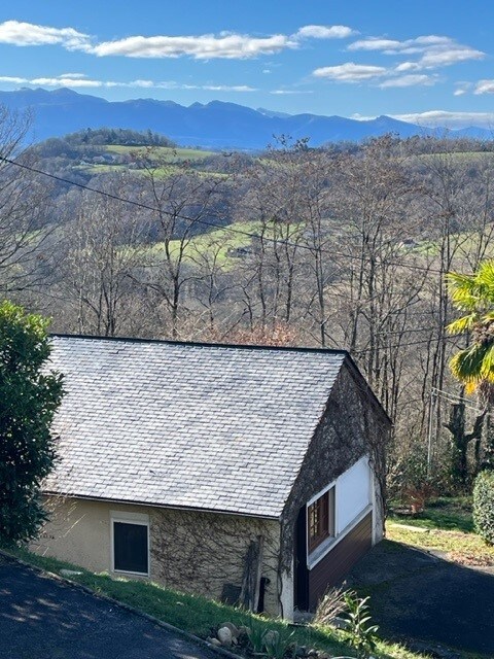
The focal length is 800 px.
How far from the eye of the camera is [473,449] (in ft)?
91.8

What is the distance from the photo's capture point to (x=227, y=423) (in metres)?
16.1

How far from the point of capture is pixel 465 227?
34.7 meters

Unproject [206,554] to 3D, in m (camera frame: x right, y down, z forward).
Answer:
(-0.75, 4.15, 14.69)

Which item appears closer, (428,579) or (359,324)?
(428,579)

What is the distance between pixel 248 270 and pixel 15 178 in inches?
433

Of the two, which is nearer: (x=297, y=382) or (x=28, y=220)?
(x=297, y=382)

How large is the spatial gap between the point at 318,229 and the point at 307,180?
224cm

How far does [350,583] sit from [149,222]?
23.1 meters

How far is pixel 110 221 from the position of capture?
117 ft

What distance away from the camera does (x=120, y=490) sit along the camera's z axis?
15.0 metres

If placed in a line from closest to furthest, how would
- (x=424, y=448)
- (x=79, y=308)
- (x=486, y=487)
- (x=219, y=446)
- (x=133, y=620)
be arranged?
(x=133, y=620)
(x=219, y=446)
(x=486, y=487)
(x=424, y=448)
(x=79, y=308)

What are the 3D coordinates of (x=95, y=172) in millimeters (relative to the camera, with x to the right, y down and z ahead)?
(-10082, -10424, 52906)

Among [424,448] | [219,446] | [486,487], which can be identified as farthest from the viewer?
[424,448]

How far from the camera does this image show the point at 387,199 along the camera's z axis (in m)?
32.7

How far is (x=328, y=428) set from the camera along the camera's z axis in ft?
55.1

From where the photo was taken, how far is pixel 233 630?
10133 mm

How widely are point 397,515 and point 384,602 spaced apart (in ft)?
28.6

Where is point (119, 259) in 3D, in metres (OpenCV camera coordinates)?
(-5.64, -3.08, 35.38)

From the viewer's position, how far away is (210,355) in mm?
18125

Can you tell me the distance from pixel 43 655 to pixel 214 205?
2973 centimetres

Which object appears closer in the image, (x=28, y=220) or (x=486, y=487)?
(x=486, y=487)

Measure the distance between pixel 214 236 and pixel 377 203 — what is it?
870 cm
